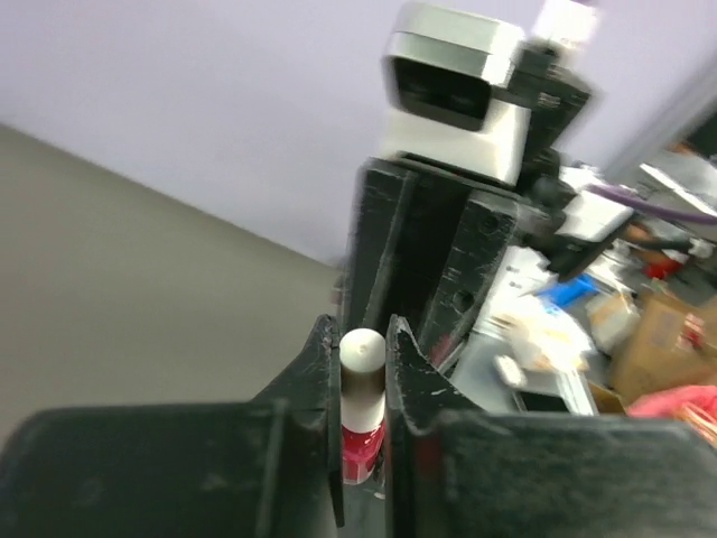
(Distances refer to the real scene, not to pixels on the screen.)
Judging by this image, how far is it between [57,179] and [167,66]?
236mm

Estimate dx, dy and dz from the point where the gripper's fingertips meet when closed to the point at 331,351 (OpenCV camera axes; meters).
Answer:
(-0.009, 0.001, -0.040)

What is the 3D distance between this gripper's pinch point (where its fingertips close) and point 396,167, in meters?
0.071

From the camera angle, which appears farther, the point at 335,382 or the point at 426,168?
the point at 426,168

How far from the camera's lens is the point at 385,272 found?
0.614 ft

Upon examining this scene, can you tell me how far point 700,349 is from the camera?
220.7 cm

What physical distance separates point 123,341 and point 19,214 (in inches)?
9.22

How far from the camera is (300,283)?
2.475 ft

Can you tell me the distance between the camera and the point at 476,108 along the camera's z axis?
0.161m

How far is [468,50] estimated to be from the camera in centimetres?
14.3

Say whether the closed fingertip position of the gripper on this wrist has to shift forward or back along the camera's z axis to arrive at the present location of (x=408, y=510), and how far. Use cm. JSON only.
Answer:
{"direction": "back", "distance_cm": 8.6}

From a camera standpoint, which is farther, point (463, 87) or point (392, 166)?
point (392, 166)

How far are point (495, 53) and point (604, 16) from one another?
22.79 inches

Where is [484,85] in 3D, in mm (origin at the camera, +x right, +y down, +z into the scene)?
(40, -62, 146)

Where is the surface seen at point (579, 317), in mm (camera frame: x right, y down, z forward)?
(1527, 340, 3085)

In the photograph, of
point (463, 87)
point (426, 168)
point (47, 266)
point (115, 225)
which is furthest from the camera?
point (115, 225)

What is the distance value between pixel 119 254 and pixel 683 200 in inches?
39.16

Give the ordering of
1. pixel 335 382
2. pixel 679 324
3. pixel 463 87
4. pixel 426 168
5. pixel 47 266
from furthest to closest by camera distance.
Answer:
pixel 679 324 > pixel 47 266 > pixel 426 168 > pixel 463 87 > pixel 335 382

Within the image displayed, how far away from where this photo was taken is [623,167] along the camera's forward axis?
0.697 meters

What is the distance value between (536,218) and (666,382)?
2692 mm

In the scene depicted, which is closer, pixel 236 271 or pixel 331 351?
pixel 331 351

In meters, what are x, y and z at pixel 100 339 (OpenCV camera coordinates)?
(-0.315, 0.083, 0.518)

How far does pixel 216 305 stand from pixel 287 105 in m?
0.319

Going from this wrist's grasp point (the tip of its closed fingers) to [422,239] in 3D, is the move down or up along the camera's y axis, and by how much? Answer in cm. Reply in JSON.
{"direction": "up", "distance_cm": 3.3}

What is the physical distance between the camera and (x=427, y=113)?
18.0 cm

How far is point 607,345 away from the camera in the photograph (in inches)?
110.65

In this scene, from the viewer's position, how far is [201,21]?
23.57 inches
